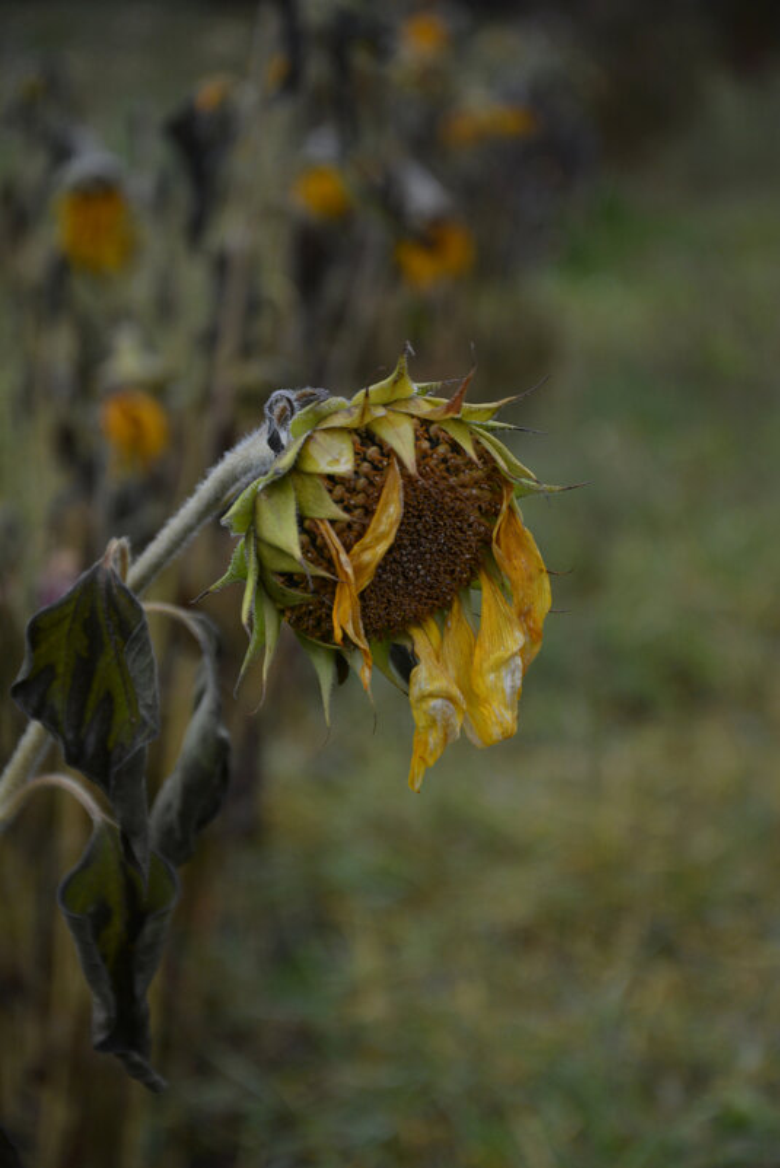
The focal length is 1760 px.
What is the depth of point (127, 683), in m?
0.586
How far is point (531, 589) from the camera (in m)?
0.610
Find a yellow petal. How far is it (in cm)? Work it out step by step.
Pixel: (522, 575)
Endpoints: (506, 484), (535, 655)
Size in the image = √((535 − 506)² + (655 − 484)²) = 173 px
Physical size ≈ 6.0 cm
Distance from the camera = focal length × physical size ÷ size in the image = 1760 × 6.0 ÷ 173 = 61.0 cm
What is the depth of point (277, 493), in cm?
58.1
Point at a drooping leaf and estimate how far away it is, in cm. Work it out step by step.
Pixel: (96, 688)
Endpoints: (76, 581), (143, 866)
Size in the image = √((143 − 76)² + (866 − 581)²) = 293 px
Physical size ≈ 9.8 cm
Distance from the camera = focal length × physical size ÷ size in the image = 1760 × 9.8 ÷ 293 = 58.9 cm
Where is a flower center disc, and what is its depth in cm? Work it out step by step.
Pixel: (417, 541)
Endpoints: (312, 635), (478, 448)
Size in the image = √((478 − 312)² + (635 − 448)²) = 250 px
Physical size ≈ 8.6 cm
Distance from the camera = focal length × physical size ÷ size in the image = 1760 × 8.6 ÷ 250 = 60.5 cm
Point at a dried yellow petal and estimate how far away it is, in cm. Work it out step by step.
Pixel: (494, 670)
Endpoints: (490, 745), (492, 578)
Size in the image = √((492 − 490)² + (745 − 578)²) = 167 px
Physical size ≈ 5.8 cm
Distance from the camera = focal length × physical size ÷ size in the image = 1760 × 5.8 ÷ 167 = 61.1 cm
